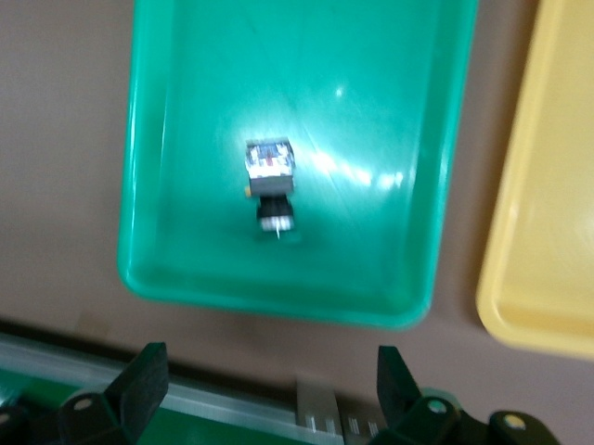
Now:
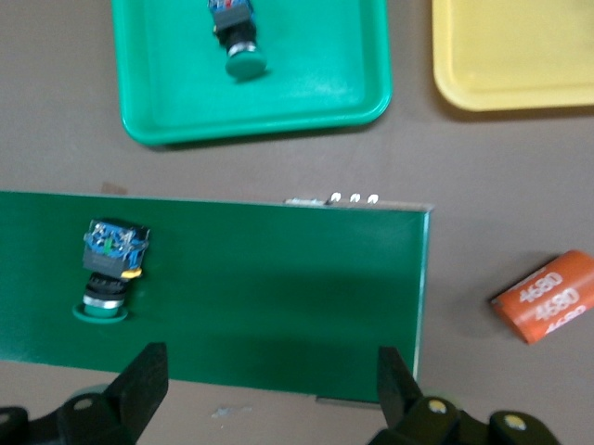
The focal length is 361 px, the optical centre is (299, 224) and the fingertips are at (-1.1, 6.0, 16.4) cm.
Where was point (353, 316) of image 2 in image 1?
out of view
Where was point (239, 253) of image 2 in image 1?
out of view
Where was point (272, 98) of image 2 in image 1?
[297, 277]
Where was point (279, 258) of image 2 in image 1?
out of view
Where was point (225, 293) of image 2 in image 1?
out of view
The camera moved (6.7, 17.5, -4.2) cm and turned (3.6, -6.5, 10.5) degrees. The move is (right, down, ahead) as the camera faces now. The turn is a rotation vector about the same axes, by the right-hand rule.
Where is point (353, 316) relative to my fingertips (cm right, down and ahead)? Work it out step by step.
In image 1: out of view, so can't triangulate
Depth ≈ 27.8 cm
Right of the camera = (x - centre x) × depth / focal length = (353 - 299) × 27.8 / 361 = 4.2 cm
Down from the camera = (y - centre y) × depth / focal length = (316 - 224) × 27.8 / 361 = 7.1 cm
Offset = (right, down, depth) - fingertips = (4.2, 7.1, 27.8) - (-1.1, 6.0, 16.4) = (5.3, 1.1, 11.4) cm
Would closing now pinch that exact spot? no
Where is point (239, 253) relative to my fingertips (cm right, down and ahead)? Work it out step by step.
In image 1: out of view, so can't triangulate
Depth ≈ 28.4 cm
Right of the camera = (x - centre x) × depth / focal length = (239 - 299) × 28.4 / 361 = -4.7 cm
Down from the camera = (y - centre y) × depth / focal length = (253 - 224) × 28.4 / 361 = 2.3 cm
Offset = (right, down, depth) - fingertips = (-4.7, 2.3, 28.4) - (-1.1, 6.0, 16.4) = (-3.6, -3.7, 12.0) cm
Would closing now pinch that exact spot? no
